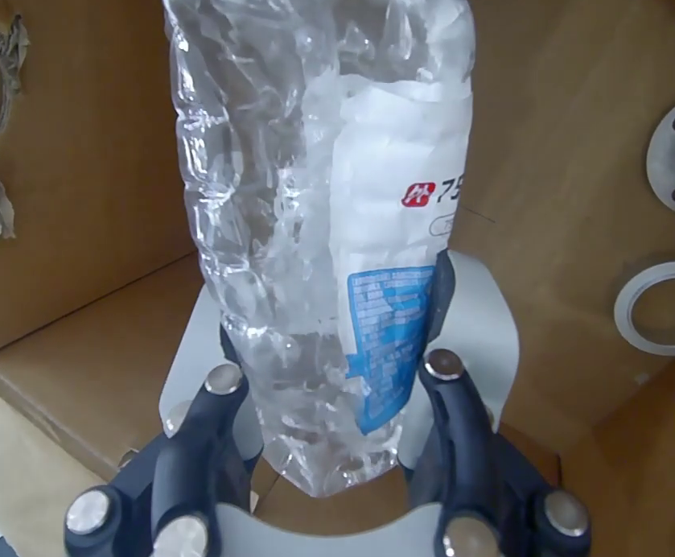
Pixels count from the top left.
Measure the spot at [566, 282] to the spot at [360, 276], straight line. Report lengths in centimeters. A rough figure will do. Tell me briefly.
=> Around 16 cm, point to point.
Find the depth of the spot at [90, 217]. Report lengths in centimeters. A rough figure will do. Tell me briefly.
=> Maybe 18 cm.
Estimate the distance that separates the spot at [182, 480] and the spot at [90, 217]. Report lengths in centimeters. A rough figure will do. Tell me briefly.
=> Estimated: 16 cm.
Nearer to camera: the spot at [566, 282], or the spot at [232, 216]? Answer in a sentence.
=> It's the spot at [232, 216].
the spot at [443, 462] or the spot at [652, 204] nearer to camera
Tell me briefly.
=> The spot at [443, 462], by the look of it.
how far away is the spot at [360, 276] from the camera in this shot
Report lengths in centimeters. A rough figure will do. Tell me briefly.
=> Maybe 9 cm.
